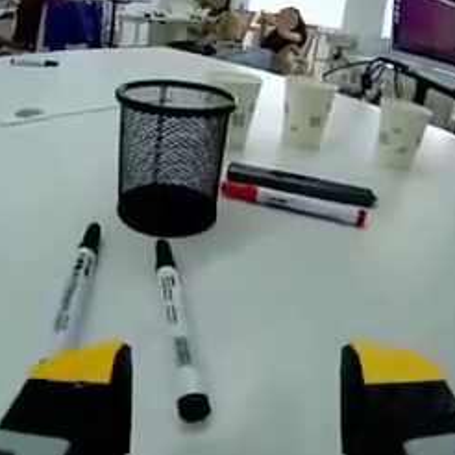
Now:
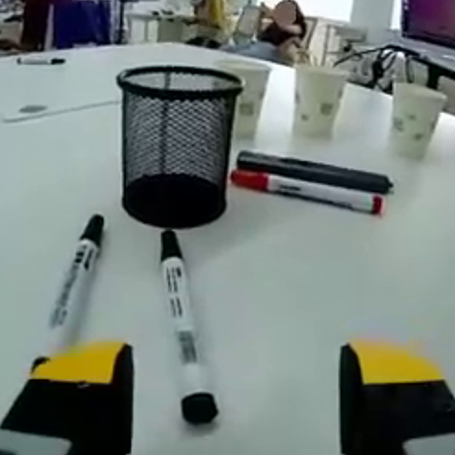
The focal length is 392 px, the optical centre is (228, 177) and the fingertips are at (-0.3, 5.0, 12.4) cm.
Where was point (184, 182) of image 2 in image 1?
[176, 192]
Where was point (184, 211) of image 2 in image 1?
[176, 221]
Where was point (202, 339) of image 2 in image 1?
[196, 344]
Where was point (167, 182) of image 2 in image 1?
[160, 192]
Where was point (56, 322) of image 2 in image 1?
[59, 328]
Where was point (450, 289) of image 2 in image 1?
[430, 300]
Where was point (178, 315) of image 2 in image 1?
[173, 321]
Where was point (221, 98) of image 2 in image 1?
[214, 115]
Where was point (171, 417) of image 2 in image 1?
[167, 417]
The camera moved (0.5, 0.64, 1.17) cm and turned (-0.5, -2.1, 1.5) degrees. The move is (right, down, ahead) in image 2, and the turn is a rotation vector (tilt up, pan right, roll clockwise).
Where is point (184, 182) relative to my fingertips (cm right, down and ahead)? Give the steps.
In image 1: (176, 192)
Lens distortion: small
Without the rotation = (176, 192) rotated by (0.5, 2.1, -1.5) degrees = (191, 190)
Disparity in y = 190 - 182 = 8 px, too small to triangulate
Depth ≈ 25.9 cm
Right of the camera = (x - centre x) * depth / focal length = (184 - 228) * 25.9 / 392 = -2.9 cm
Down from the camera = (y - centre y) * depth / focal length = (182 - 177) * 25.9 / 392 = 0.3 cm
Offset = (right, down, depth) - fingertips = (-2.9, 0.3, 25.9) - (-0.3, 5.0, 12.4) = (-2.6, -4.7, 13.5) cm
Would the fingertips close on that exact spot? no
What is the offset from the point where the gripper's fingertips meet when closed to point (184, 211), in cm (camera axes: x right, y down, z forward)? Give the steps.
In image 1: (176, 221)
Lens distortion: small
Without the rotation = (176, 221) rotated by (0.5, 2.1, -1.5) degrees = (192, 219)
Disparity in x = 192 - 184 = 8 px, too small to triangulate
Depth ≈ 26.8 cm
Right of the camera = (x - centre x) * depth / focal length = (184 - 228) * 26.8 / 392 = -3.0 cm
Down from the camera = (y - centre y) * depth / focal length = (211 - 177) * 26.8 / 392 = 2.3 cm
Offset = (right, down, depth) - fingertips = (-3.0, 2.3, 26.8) - (-0.3, 5.0, 12.4) = (-2.7, -2.7, 14.4) cm
Would the fingertips close on that exact spot? no
